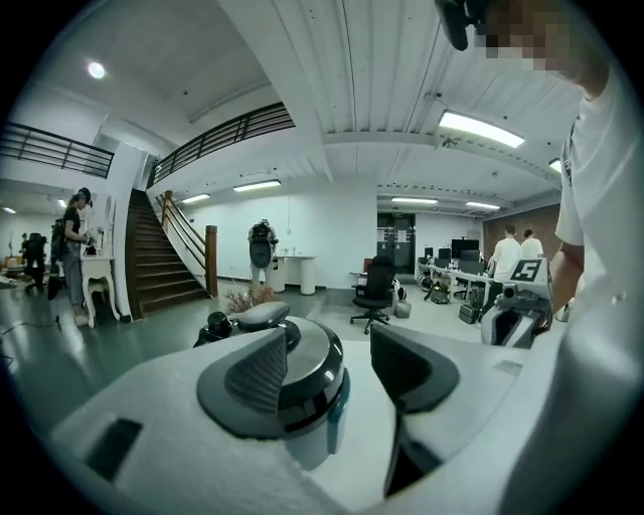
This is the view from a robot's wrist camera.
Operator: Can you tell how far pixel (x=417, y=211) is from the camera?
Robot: 469.1 centimeters
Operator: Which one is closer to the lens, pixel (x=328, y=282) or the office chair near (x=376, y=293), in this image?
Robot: the office chair near (x=376, y=293)
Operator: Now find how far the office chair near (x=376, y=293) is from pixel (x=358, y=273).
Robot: 80.6 centimeters
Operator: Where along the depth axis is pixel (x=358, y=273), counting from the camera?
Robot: 317.3 centimeters
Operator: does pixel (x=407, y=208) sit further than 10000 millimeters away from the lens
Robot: no
